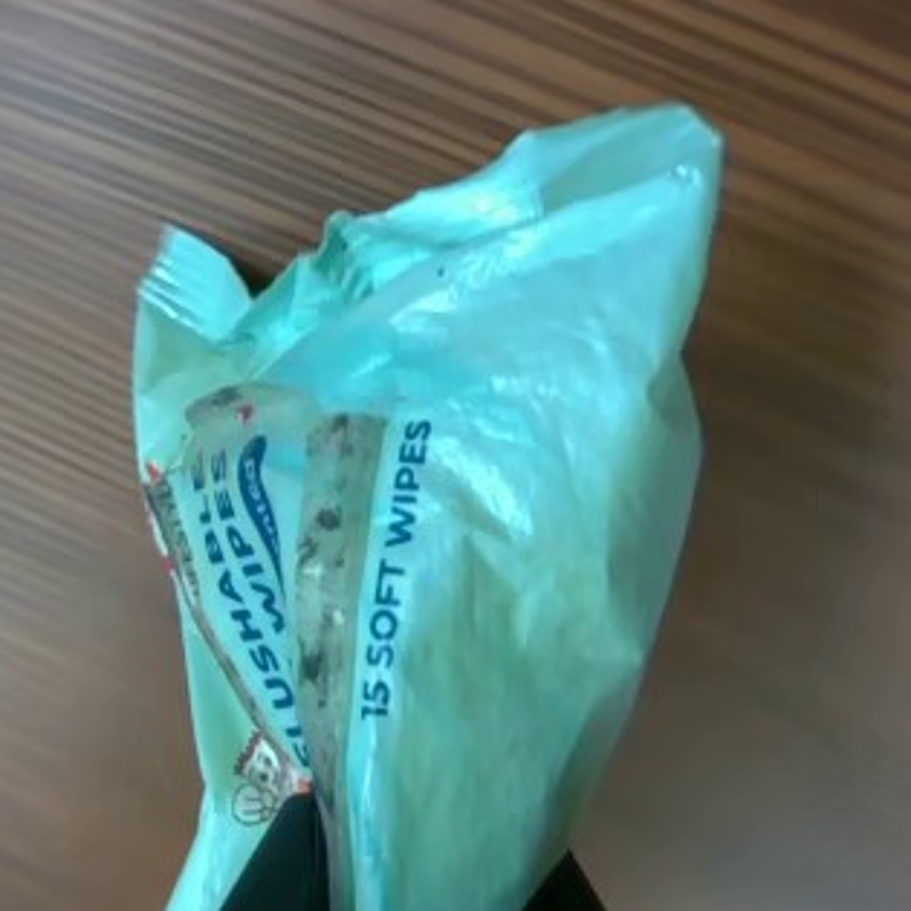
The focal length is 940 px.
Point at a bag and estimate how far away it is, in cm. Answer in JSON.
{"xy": [417, 417], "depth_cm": 7.7}
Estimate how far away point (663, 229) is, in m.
0.084
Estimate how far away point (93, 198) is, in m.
0.120
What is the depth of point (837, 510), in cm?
11.6
